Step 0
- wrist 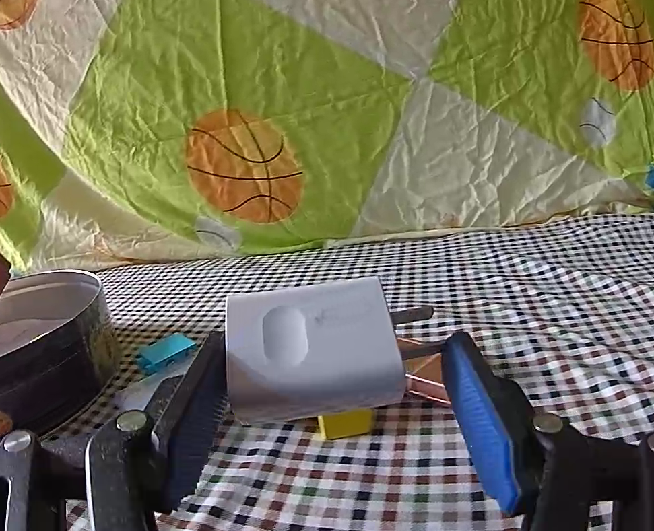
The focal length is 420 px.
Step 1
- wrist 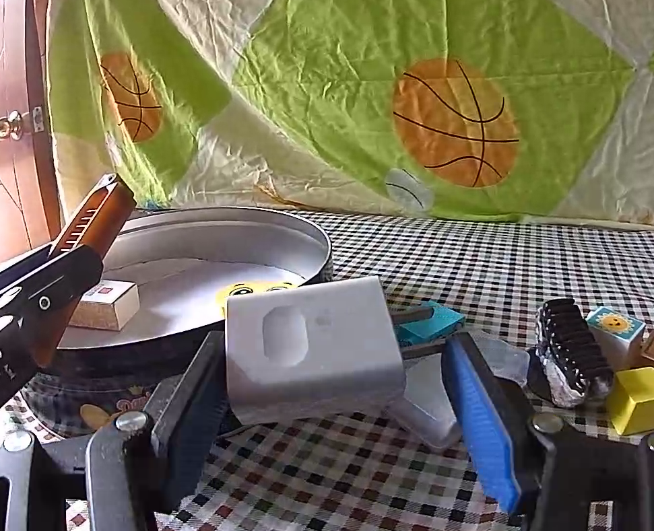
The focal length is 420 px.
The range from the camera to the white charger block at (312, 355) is 10.7 cm.
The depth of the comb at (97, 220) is 16.7 cm.
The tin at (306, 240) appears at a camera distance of 35.1 cm.
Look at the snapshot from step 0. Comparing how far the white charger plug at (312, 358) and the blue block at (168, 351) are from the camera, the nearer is the white charger plug.
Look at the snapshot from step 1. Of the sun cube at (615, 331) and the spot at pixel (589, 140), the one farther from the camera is the spot at pixel (589, 140).
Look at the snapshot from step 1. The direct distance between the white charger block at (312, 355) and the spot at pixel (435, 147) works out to 42.6 cm.
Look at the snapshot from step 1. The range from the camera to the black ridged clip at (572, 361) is 18.3 cm.
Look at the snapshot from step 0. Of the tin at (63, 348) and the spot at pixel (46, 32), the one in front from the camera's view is the tin at (63, 348).
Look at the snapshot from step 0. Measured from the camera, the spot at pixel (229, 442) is 23.1 cm away.
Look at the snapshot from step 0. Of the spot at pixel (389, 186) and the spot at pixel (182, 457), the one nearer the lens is the spot at pixel (182, 457).
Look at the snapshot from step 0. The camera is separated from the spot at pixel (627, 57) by 40.0 cm.
